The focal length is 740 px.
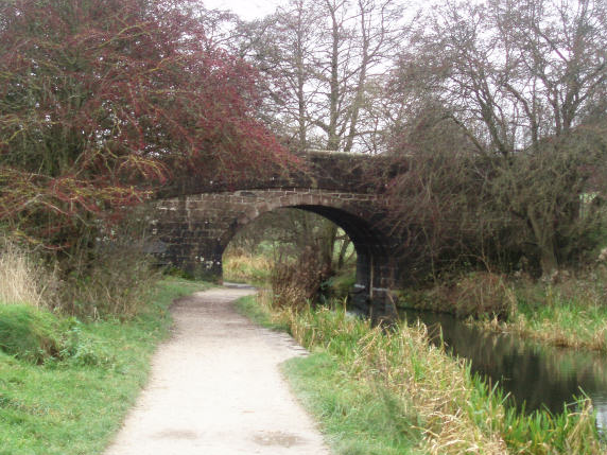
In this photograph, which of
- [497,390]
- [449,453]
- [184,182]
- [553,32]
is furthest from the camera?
[184,182]

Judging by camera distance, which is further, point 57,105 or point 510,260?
point 510,260

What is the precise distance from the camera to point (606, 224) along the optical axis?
13923mm

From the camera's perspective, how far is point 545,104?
14024mm

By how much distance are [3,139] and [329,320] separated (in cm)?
466

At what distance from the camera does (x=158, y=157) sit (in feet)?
32.7

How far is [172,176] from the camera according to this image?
10656mm

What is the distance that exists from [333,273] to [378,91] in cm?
592

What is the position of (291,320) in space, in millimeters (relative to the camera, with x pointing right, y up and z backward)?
(-176, -1346, -10682)

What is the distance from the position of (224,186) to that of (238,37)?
11.6 ft

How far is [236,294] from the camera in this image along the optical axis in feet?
56.0

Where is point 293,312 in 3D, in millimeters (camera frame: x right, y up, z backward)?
(-161, -1359, -11854)

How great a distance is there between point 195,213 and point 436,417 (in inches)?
549

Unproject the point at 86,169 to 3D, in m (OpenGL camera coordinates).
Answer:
(-2.72, 0.73, -9.24)

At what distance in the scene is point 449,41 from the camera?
1401cm

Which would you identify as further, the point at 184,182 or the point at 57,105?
the point at 184,182

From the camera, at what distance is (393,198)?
53.7 feet

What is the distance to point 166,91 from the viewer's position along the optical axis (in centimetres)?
902

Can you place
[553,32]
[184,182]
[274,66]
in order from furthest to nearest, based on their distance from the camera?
[274,66] → [184,182] → [553,32]

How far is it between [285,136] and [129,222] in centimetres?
661

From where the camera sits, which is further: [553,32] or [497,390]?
[553,32]

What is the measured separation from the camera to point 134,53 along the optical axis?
956 centimetres

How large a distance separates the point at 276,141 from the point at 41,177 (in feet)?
10.9
